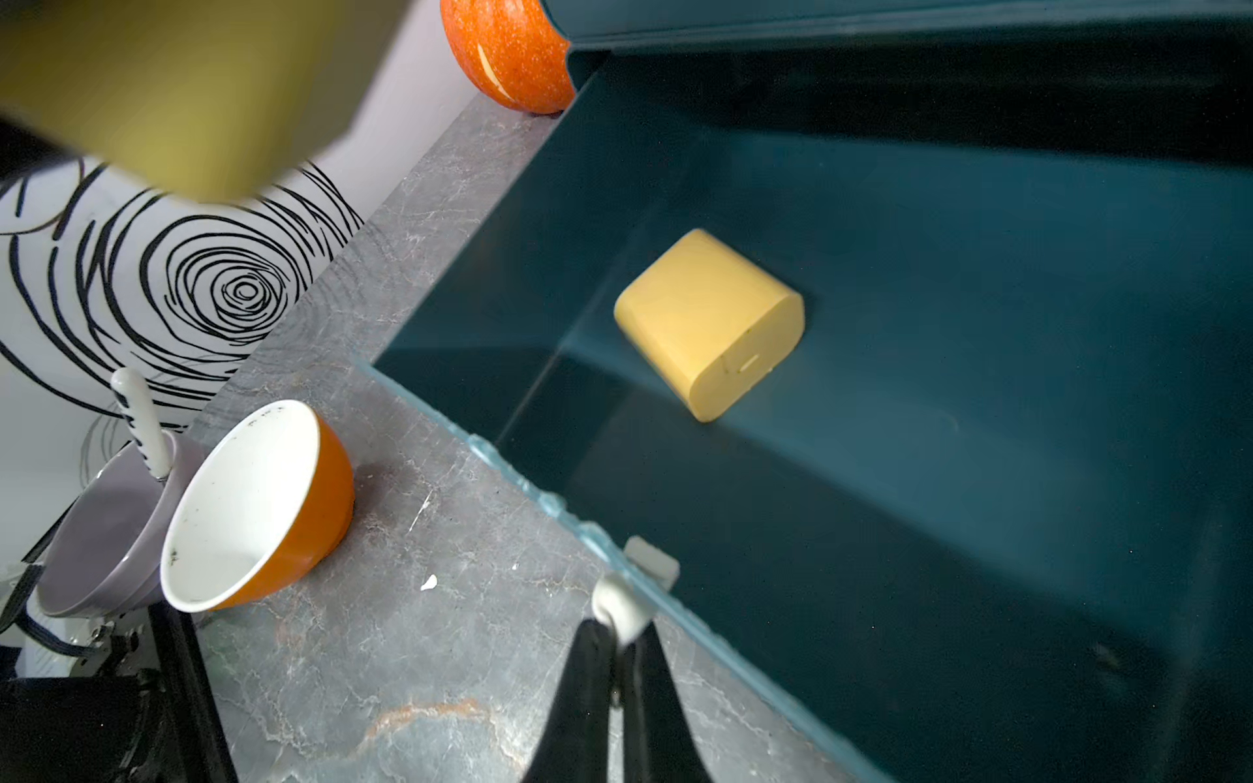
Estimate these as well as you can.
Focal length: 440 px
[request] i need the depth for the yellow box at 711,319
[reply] 123 mm.
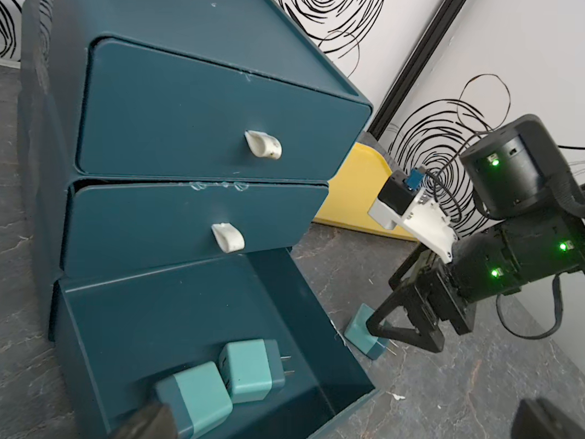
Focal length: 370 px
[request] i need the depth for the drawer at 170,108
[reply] 190 mm.
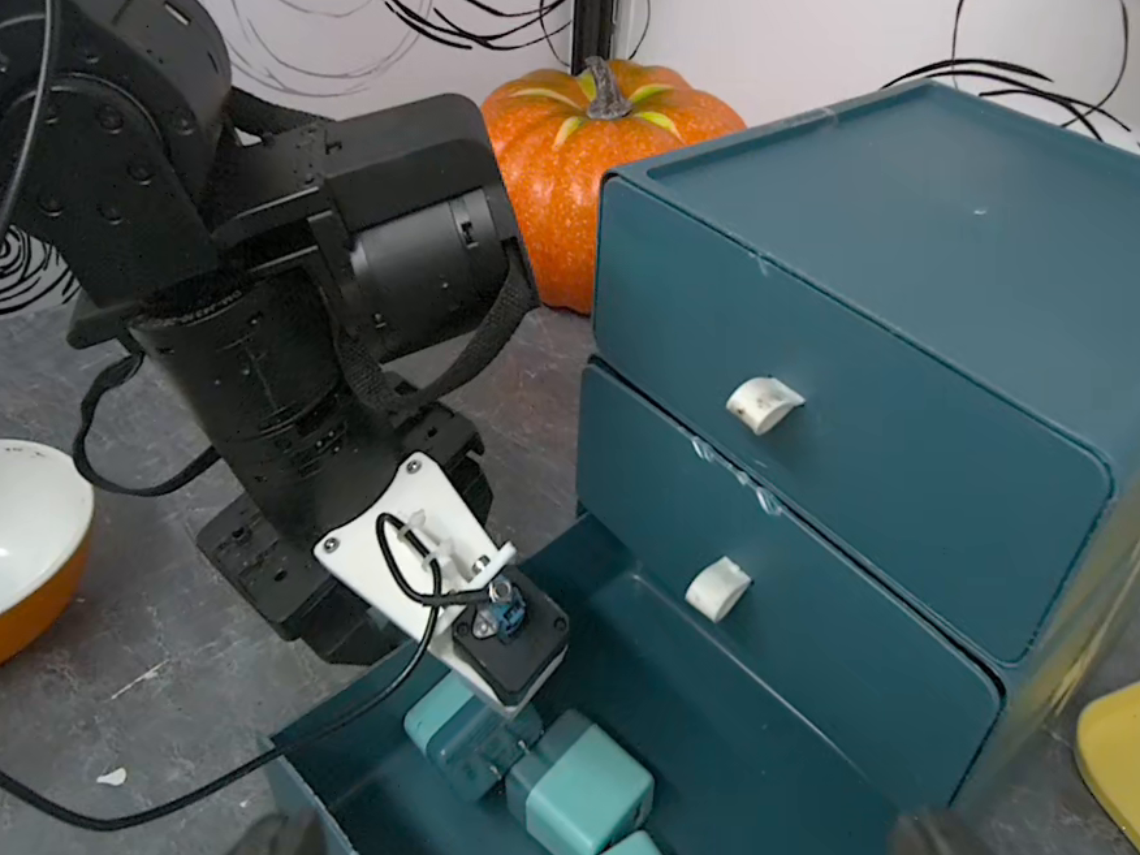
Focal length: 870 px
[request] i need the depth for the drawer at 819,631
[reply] 293 mm.
